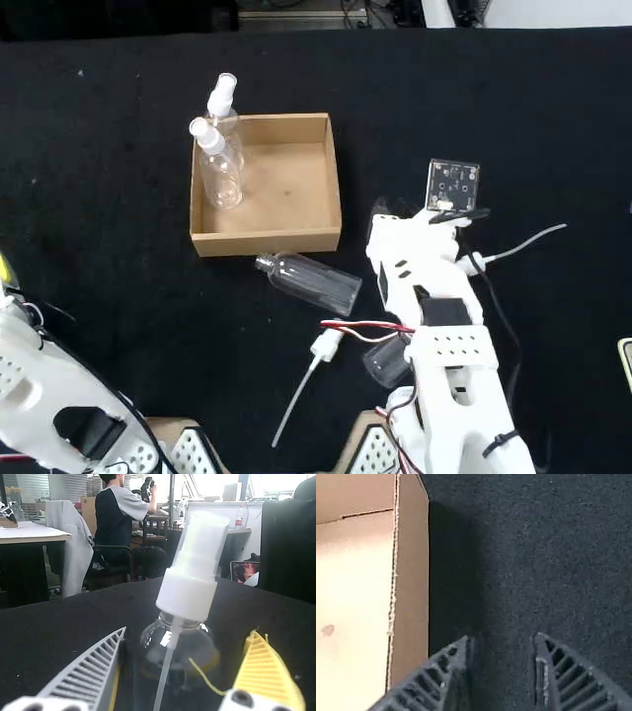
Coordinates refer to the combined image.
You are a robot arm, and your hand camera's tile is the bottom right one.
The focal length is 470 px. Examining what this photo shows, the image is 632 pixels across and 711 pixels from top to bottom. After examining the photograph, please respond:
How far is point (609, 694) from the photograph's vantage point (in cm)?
10.5

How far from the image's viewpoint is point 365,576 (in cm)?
30.0

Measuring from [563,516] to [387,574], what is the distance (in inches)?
4.47

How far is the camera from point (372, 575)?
299mm

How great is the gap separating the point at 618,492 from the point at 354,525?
0.566 feet

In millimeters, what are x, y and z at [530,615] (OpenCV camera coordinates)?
(31, 13, 259)

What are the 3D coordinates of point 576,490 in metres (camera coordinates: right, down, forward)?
(0.065, -0.064, 0.293)

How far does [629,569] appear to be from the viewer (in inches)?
10.11

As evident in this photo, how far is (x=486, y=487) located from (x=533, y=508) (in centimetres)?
3.8

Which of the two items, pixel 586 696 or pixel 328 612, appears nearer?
pixel 586 696

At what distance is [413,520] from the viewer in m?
0.273

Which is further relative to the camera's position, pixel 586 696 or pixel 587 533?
pixel 587 533

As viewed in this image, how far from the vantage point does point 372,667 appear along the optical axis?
26.9cm

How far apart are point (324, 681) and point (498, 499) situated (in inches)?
5.96

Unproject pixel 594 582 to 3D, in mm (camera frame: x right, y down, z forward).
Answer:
(67, -6, 258)

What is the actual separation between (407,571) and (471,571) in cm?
4.9

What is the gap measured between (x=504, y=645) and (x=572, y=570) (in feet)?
0.192

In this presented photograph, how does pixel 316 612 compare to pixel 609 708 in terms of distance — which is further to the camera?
pixel 316 612

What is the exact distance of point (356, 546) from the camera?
313 mm

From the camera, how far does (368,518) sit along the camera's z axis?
1.058 feet

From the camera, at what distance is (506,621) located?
261 millimetres
